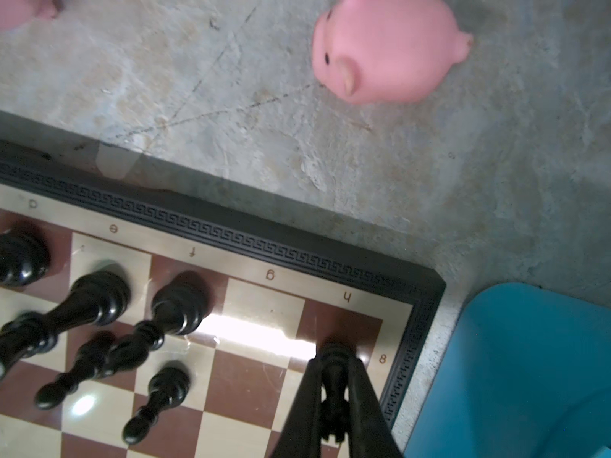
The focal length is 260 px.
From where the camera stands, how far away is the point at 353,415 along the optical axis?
2.65 inches

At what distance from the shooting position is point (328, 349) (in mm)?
100

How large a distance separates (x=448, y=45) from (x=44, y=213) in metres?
0.15

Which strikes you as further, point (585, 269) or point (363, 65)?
point (585, 269)

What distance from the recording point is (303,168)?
10.8cm

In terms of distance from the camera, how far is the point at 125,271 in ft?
0.36

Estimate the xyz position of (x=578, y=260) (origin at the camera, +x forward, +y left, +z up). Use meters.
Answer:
(0.100, -0.119, -0.013)

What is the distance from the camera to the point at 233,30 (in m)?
0.10

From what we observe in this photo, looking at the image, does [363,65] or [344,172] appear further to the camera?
[344,172]

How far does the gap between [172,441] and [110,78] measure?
0.15 metres

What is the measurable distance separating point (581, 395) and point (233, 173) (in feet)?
0.42

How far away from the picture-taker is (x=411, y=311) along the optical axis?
98 millimetres

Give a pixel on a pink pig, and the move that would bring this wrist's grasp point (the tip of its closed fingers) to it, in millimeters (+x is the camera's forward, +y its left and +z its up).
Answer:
[385, 59], offset (-21, -14, 96)

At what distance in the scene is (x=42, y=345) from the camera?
0.288 feet

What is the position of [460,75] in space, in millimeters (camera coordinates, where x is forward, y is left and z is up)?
(92, -59, 55)

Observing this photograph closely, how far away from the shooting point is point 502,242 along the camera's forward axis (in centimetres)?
10.3

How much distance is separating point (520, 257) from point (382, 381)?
0.08 meters
